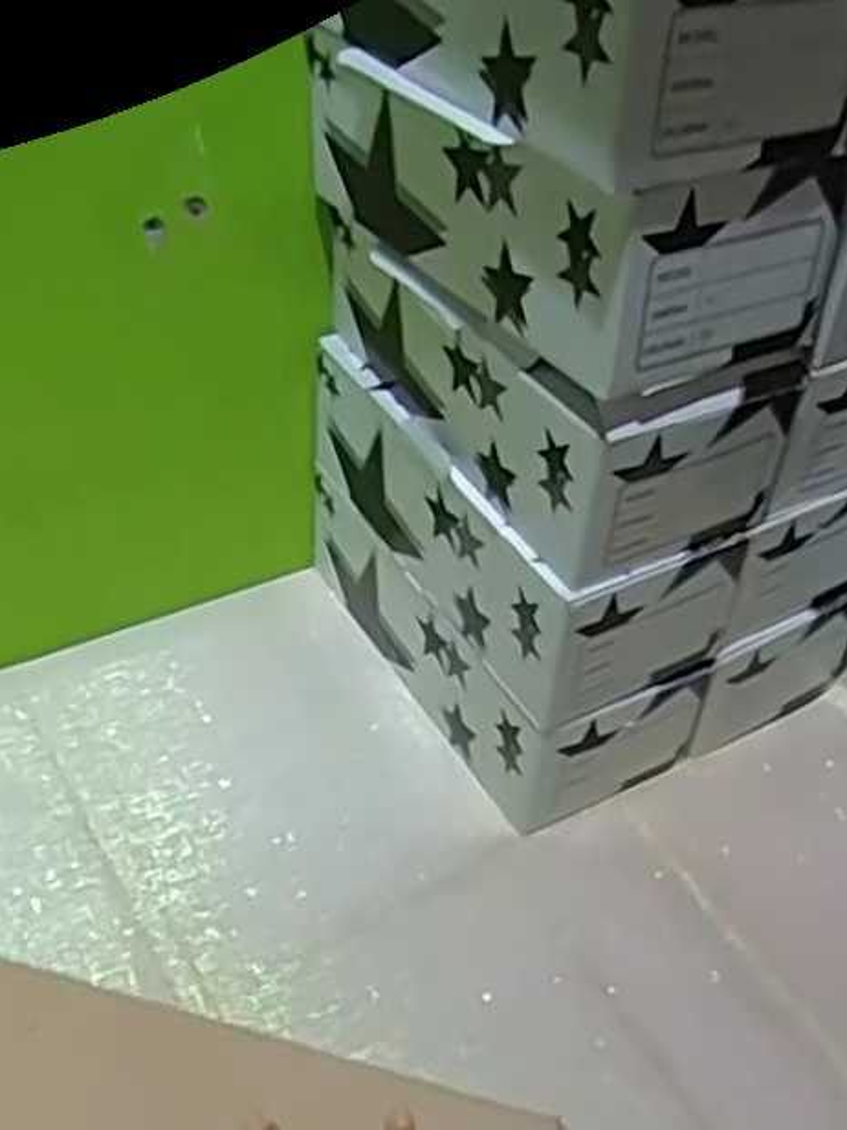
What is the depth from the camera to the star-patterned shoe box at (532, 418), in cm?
64.0
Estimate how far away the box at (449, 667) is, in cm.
75.3
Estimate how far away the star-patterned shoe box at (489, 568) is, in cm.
69.2
